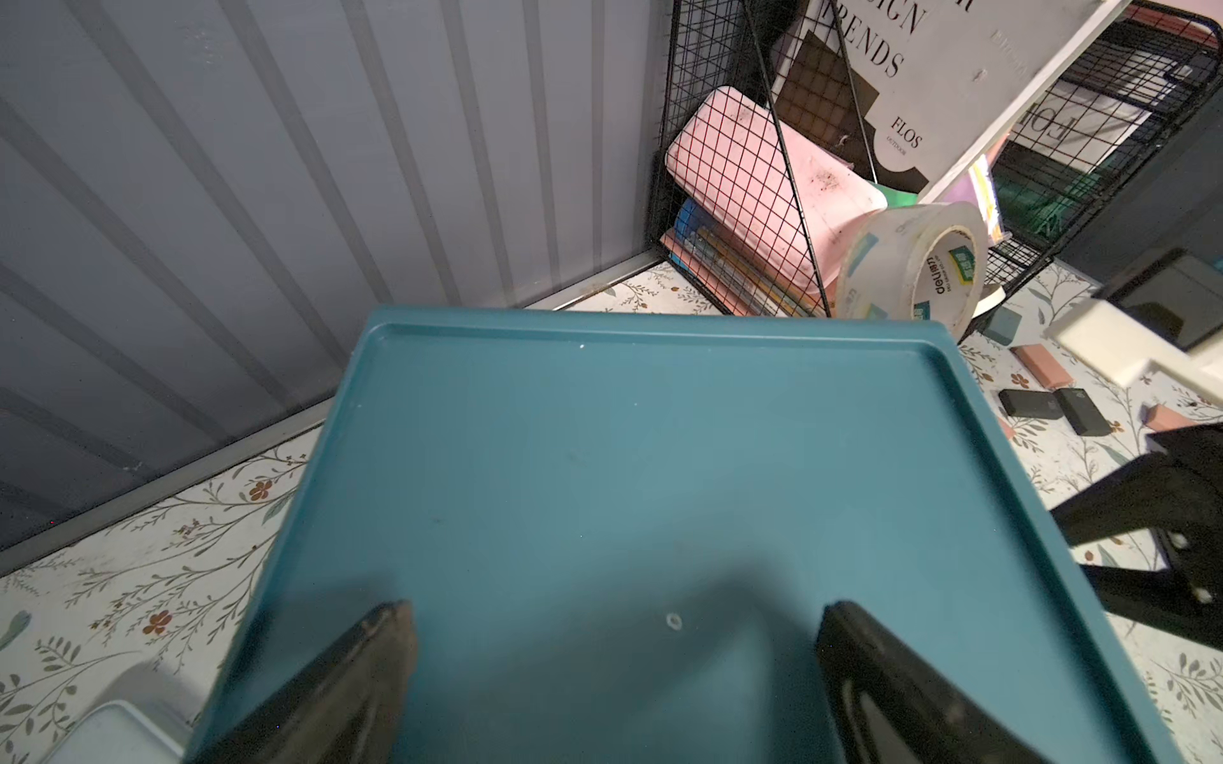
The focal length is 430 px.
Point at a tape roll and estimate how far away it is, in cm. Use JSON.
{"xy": [921, 264], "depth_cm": 29.1}
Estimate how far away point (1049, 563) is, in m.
0.107
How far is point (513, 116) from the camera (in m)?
0.343
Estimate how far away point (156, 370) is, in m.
0.316
